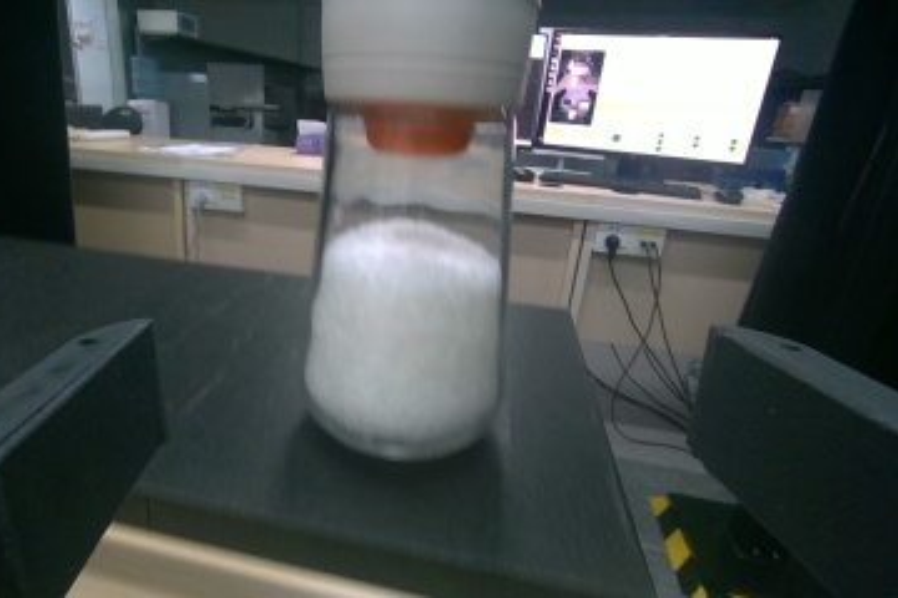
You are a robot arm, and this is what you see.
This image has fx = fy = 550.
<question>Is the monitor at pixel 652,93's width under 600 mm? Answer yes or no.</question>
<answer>Yes</answer>
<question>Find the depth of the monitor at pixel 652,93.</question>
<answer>It's about 157.6 cm away.</answer>
